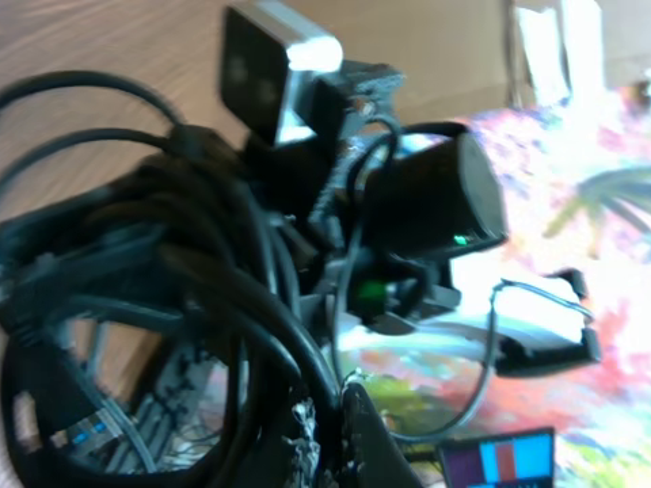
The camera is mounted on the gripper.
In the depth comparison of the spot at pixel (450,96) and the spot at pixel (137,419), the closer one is the spot at pixel (137,419).
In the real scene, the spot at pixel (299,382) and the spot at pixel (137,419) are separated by 36.9cm, point to point.
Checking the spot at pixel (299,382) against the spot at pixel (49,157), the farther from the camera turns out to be the spot at pixel (49,157).
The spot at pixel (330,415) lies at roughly 8.2cm from the camera.
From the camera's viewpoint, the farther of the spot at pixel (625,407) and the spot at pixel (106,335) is the spot at pixel (625,407).
